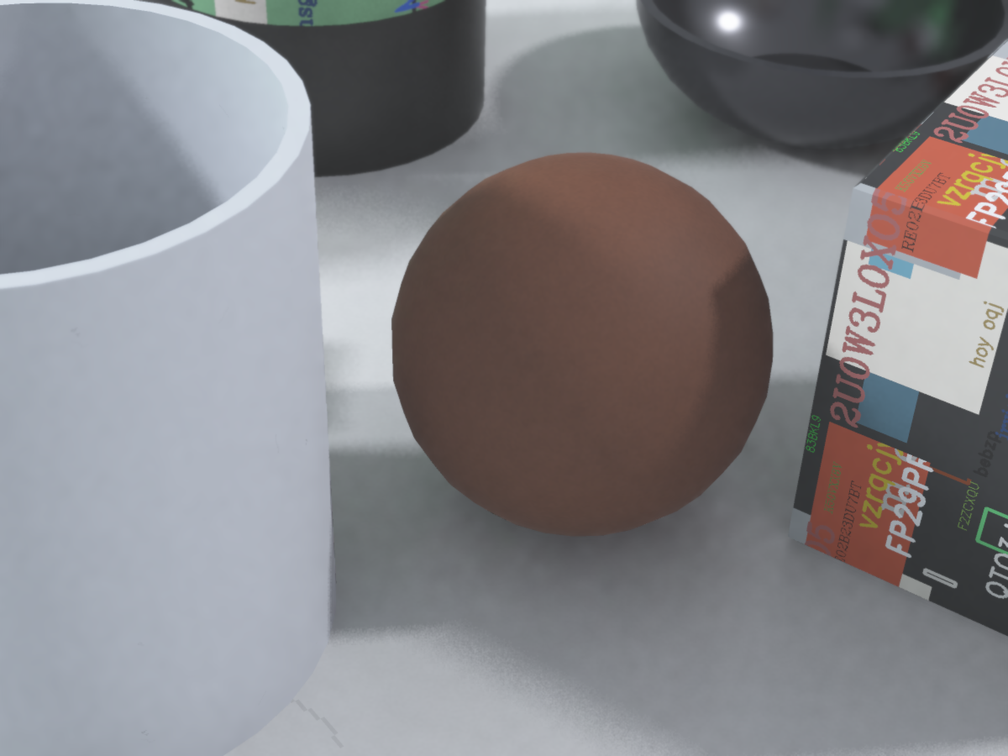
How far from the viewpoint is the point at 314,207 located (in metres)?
0.221

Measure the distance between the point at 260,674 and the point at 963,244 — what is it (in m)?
0.125

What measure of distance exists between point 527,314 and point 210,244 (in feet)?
0.213

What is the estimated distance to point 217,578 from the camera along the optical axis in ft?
0.724

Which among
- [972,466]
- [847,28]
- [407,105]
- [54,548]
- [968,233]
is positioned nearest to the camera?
[54,548]

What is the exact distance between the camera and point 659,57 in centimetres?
39.2

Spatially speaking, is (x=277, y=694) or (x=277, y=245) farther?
(x=277, y=694)

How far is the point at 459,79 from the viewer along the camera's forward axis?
390 millimetres

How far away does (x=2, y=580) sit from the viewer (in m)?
0.205

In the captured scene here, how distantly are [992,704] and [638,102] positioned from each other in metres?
0.213

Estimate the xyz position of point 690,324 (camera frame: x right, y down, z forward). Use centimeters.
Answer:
(2.9, -0.8, 24.4)

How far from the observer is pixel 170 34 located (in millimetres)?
239

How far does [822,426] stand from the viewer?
266mm

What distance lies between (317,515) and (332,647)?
30 mm

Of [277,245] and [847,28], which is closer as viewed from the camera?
[277,245]

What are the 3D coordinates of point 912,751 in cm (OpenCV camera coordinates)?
(6.5, 5.9, 24.6)

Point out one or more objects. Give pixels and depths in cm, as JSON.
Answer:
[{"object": "ball", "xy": [581, 344], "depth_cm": 24.0}]

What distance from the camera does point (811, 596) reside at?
27.2cm
